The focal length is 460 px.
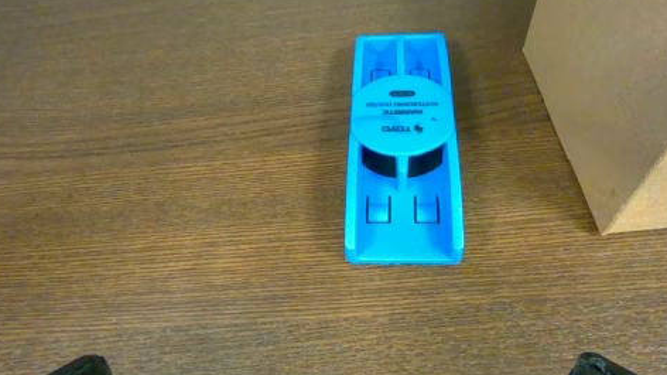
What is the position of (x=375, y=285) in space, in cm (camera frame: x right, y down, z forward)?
(1.9, 4.5, 20.6)

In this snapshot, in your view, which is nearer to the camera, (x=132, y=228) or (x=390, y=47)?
(x=132, y=228)

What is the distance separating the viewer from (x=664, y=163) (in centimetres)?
16.6

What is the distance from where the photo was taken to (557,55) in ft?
0.777

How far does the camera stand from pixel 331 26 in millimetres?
317

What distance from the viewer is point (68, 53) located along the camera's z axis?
33.2 cm

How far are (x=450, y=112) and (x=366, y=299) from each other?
0.325 ft

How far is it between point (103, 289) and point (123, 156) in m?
0.084

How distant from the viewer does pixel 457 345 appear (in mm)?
187

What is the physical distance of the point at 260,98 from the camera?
0.284 m

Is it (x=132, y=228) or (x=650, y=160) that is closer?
(x=650, y=160)

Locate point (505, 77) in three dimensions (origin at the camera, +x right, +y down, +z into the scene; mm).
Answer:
(102, -65, 272)

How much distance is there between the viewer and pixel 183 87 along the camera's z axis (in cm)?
29.8

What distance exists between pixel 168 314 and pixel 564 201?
0.196 m

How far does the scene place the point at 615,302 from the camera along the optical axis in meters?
0.189

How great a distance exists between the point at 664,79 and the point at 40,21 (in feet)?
1.323

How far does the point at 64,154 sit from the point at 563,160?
0.922 feet

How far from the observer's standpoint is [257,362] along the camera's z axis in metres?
0.192

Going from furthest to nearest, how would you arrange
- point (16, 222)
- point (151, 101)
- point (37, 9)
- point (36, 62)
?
point (37, 9)
point (36, 62)
point (151, 101)
point (16, 222)

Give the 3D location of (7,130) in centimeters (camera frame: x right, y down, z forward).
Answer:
(-20.4, -3.5, 29.2)

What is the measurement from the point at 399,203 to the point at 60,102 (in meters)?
0.232

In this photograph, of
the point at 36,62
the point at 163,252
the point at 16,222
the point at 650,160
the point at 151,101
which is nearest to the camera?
the point at 650,160

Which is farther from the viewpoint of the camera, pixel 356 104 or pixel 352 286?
pixel 356 104
